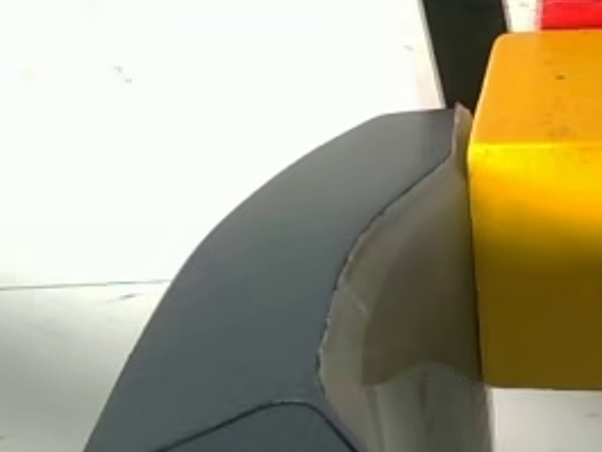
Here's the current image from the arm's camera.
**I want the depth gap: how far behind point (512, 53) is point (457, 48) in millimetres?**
That's about 64mm.

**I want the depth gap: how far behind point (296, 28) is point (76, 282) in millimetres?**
That's about 69mm.

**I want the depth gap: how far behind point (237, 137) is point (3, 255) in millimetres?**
That's about 50mm.

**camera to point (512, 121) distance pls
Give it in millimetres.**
About 108mm.

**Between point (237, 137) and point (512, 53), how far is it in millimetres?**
approx 107mm

